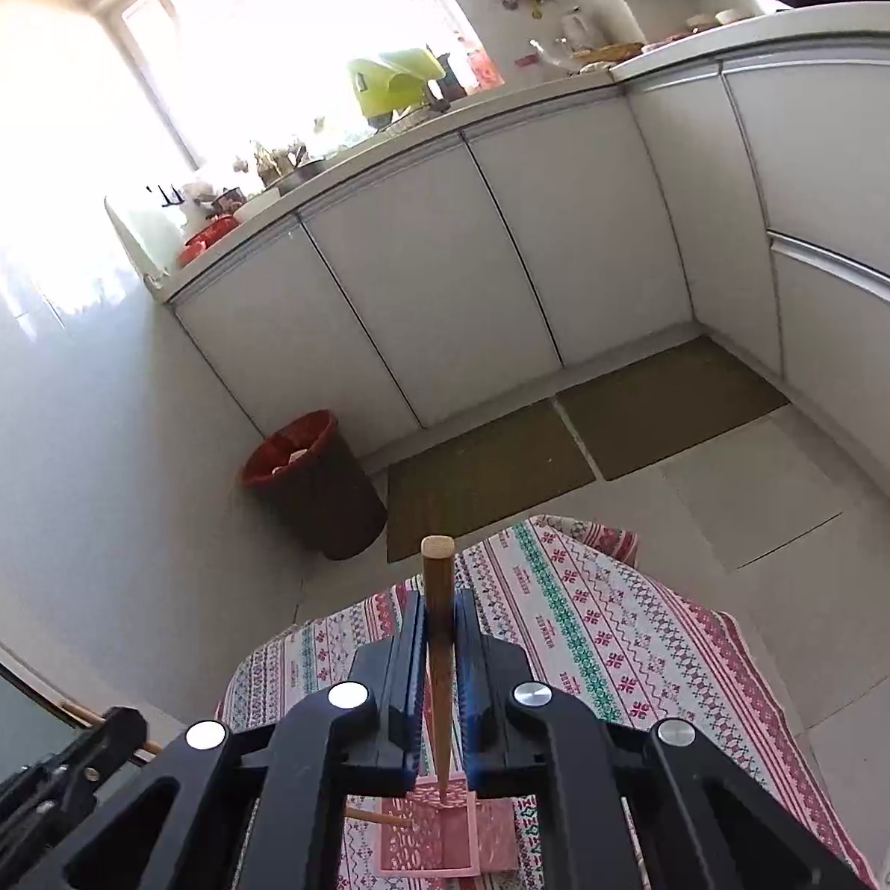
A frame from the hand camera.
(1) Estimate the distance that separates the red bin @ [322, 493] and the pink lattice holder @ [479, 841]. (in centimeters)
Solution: 84.1 cm
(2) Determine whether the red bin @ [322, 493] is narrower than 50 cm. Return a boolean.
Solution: True
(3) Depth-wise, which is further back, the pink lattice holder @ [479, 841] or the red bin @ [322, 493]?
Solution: The red bin
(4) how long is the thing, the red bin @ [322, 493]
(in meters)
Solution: 0.363 m
